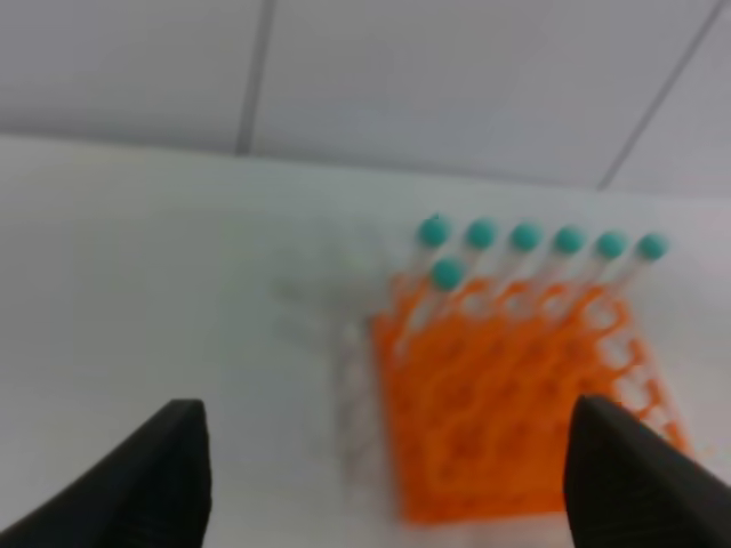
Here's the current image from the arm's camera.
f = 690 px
> How deep is the teal cap located at <448, 271> relative to the fingertips, in the gripper's pointing direction (cm)?
31.4 centimeters
> left or right to line up w/ the teal cap located at <448, 271>?
Right
